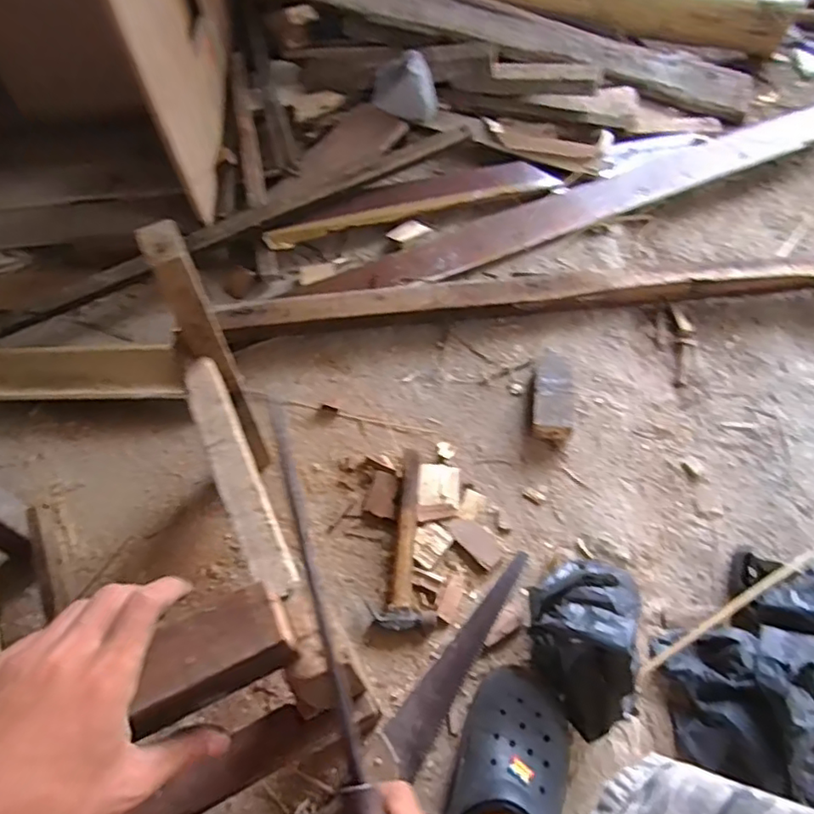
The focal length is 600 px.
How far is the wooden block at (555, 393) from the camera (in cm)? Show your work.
Edges: (553, 352), (553, 444)
Real span ~ 14.2 cm
Apparent span = 444 - 352 = 92 px
Depth = focal length * real span / apparent span = 600 * 14.2 / 92 = 92.6 cm
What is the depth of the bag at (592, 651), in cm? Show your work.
Edges: (592, 559), (586, 741)
Real span ~ 21.4 cm
Apparent span = sqrt((592 - 586)**2 + (741 - 559)**2) = 182 px
Depth = focal length * real span / apparent span = 600 * 21.4 / 182 = 70.5 cm
